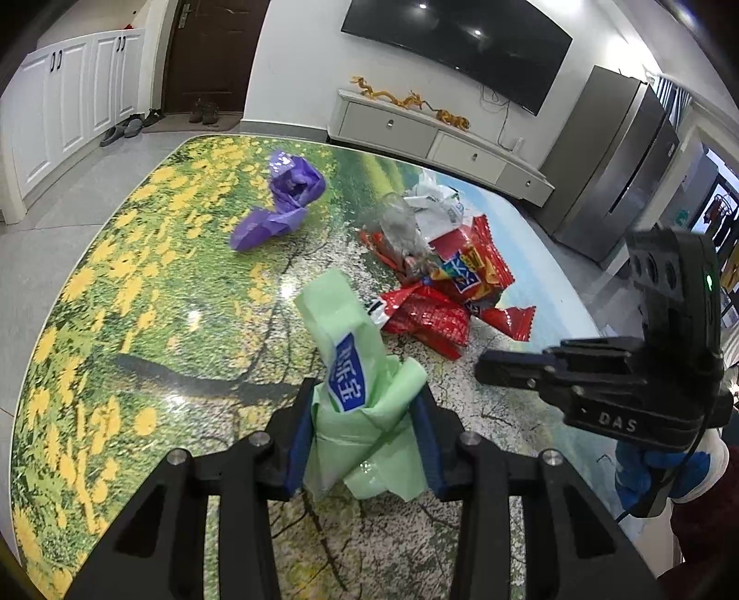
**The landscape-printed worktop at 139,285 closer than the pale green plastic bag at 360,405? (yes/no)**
no

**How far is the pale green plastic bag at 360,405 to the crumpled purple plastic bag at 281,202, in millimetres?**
approximately 175 mm

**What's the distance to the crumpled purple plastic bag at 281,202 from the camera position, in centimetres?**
approximately 20.9 cm

